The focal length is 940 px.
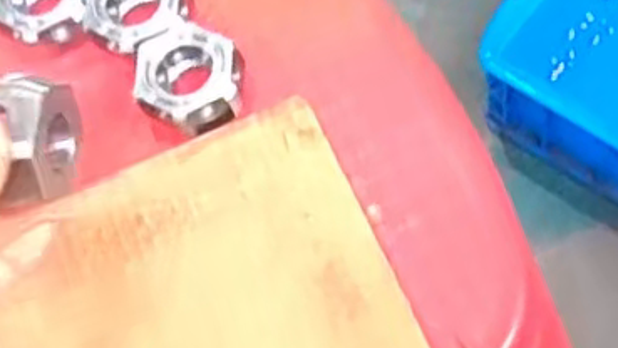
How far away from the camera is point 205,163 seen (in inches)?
17.27

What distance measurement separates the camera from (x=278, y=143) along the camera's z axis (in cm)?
43.4

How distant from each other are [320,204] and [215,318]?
0.065 metres

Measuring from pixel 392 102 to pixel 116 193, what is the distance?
0.130 meters

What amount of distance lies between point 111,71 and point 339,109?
0.111m

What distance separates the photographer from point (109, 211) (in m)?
0.435

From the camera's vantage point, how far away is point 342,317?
397 mm

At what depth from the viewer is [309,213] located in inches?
16.41

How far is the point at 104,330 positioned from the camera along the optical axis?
41.3 centimetres

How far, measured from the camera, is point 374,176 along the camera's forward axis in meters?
0.422

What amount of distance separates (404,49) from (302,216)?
3.89 inches

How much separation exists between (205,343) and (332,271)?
60mm

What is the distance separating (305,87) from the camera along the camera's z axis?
1.470ft

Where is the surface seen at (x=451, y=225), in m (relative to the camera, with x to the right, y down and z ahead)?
(0.062, 0.022, 0.405)

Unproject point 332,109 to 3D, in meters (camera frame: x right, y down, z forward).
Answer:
(0.011, -0.030, 0.441)

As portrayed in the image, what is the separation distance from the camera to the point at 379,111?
435mm

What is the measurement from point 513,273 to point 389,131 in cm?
8.7

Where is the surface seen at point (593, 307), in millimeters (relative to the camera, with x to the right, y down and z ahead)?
(272, 129, 878)
